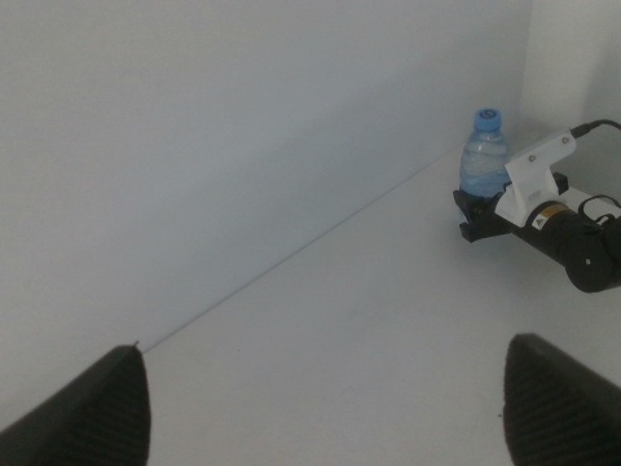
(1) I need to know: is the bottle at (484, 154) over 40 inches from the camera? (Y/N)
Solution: N
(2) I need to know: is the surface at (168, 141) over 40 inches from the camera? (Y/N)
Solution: N
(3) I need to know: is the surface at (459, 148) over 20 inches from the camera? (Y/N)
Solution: Y
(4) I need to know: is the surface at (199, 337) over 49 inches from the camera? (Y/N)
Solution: N
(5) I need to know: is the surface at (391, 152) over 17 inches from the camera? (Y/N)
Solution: Y
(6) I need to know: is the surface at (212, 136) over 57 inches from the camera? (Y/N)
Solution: N
